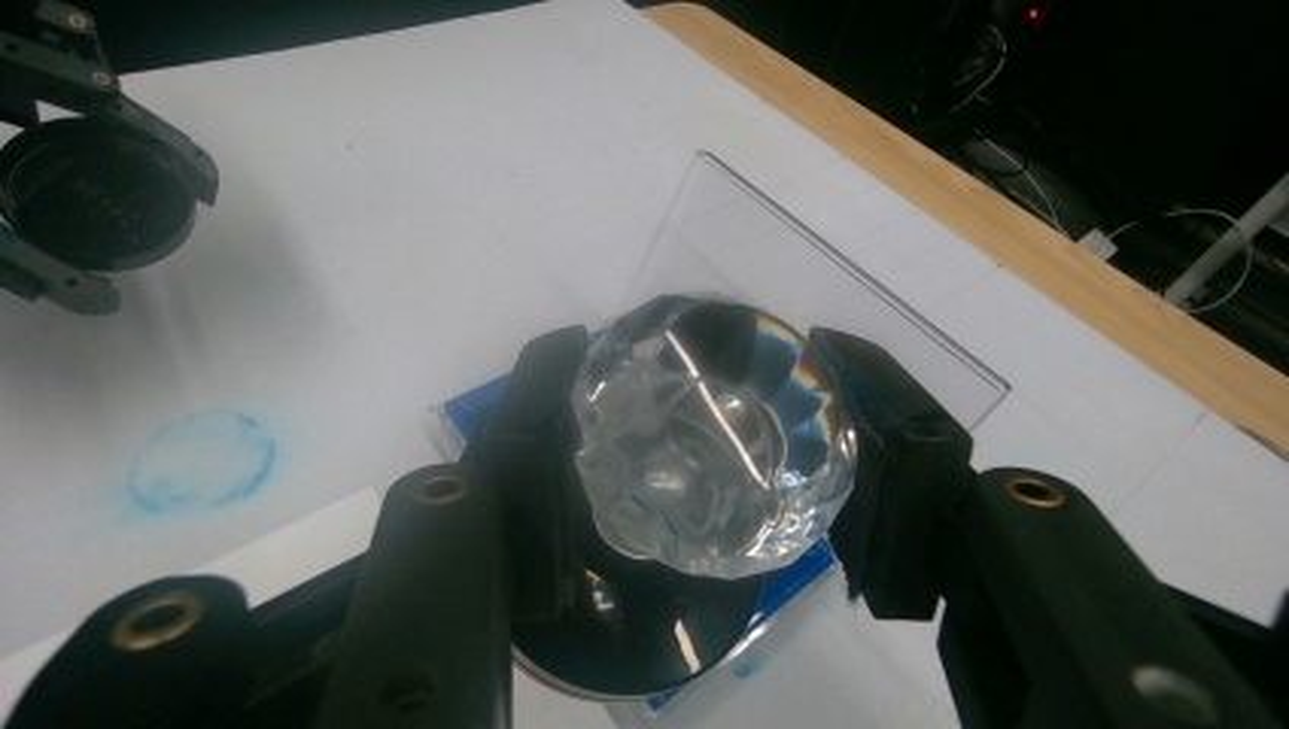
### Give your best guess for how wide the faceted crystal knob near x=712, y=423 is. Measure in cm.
3 cm

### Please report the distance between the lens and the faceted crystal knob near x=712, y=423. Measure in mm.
82 mm

